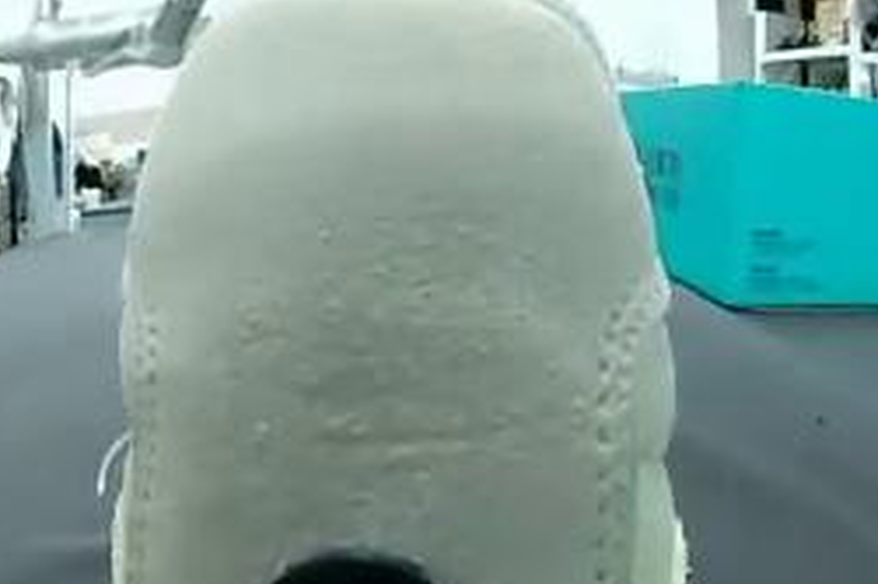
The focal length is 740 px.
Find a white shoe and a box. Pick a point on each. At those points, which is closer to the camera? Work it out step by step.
White shoe: at (397, 347), depth ~ 6.4 cm
Box: at (792, 197), depth ~ 39.4 cm
Compare the depths: 6.4 < 39.4
Answer: white shoe
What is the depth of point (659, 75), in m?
3.912
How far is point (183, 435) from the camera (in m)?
0.066
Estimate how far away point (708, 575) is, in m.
0.170
